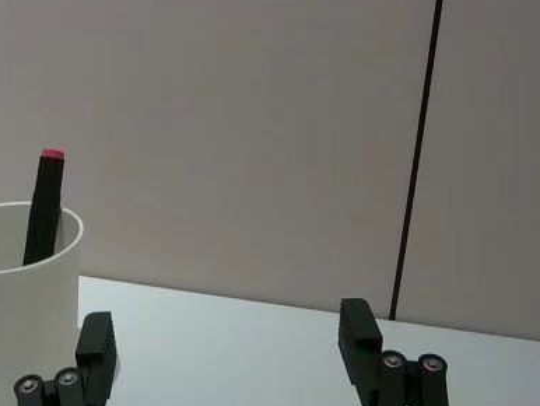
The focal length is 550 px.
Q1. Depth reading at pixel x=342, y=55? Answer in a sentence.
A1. From where the picture was taken, pixel x=342, y=55 is about 38.2 cm away.

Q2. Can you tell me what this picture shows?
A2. It shows a robot gripper's two dark fingers in front of a pale surface, with a white cup holding a black marker at the left.

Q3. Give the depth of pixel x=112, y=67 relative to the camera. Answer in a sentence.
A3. The estimated depth of pixel x=112, y=67 from the camera is 40.4 cm.

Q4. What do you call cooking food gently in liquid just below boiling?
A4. Simmering

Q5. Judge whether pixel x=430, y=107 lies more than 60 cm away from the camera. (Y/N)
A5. N

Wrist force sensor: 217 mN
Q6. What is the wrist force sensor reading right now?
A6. 217 mN

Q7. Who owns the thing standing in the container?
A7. The photo can't tell me that.

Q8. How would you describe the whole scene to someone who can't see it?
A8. A pale, light-coloured surface meets a plain greyish wall or panel that has a dark line running down its right side. A white cup with a black, pink-tipped marker in it is partly in view on the left. Two dark gripper fingers reach in from the bottom edge.

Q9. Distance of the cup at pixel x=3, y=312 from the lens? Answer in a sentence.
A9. The scene depth at the cup at pixel x=3, y=312 is 28.1 cm.

